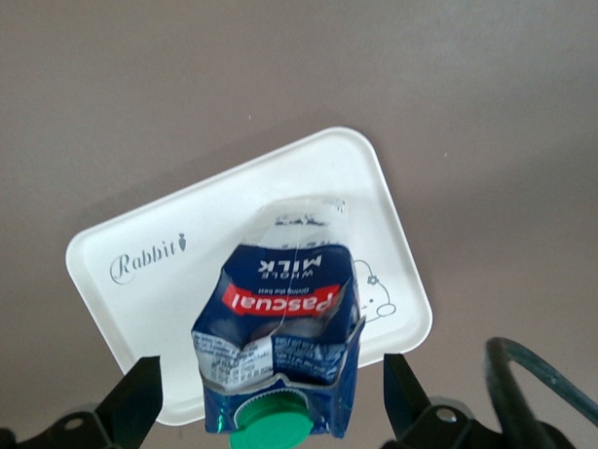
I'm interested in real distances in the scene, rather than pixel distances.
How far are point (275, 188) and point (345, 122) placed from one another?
0.272 ft

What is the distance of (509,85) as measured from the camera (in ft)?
1.023

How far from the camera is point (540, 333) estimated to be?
356 millimetres

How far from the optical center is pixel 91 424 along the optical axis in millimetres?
103

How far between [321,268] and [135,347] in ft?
0.869

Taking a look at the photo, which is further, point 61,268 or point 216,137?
point 61,268

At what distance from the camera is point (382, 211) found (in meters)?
0.332

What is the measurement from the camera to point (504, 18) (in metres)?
0.302

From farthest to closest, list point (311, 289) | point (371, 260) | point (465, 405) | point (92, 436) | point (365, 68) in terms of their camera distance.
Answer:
point (465, 405), point (371, 260), point (365, 68), point (311, 289), point (92, 436)

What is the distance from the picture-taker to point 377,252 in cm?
34.1

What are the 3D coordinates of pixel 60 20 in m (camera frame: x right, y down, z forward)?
(-0.202, -0.173, 0.315)

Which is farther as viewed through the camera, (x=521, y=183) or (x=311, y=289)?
(x=521, y=183)

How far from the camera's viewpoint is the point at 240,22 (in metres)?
0.310

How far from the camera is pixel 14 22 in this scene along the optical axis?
31.7 cm

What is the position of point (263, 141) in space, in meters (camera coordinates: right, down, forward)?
(-0.031, -0.072, 0.329)

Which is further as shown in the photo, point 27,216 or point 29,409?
point 29,409

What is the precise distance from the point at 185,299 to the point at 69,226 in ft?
0.423

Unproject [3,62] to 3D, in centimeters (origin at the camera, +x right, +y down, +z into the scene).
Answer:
(-25.7, -14.1, 32.4)

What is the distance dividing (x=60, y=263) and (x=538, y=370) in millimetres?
441

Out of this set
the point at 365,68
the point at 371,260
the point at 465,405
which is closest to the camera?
the point at 365,68

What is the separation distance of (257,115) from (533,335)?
0.329 m

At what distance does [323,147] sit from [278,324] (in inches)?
7.80

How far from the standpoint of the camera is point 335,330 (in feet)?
0.506
